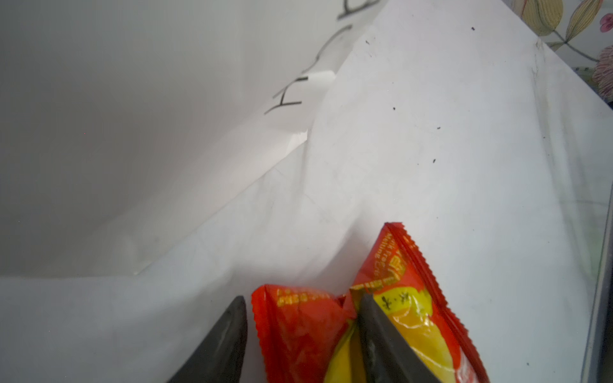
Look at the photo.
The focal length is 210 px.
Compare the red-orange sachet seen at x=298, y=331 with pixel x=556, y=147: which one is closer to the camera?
the red-orange sachet seen at x=298, y=331
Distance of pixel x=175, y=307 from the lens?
around 9.4 cm
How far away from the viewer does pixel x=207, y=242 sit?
around 10.3 cm
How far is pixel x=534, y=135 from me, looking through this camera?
around 21.1 cm
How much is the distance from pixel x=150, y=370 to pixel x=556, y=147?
around 35.6 cm
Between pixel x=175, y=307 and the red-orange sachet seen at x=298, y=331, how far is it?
around 5.5 cm
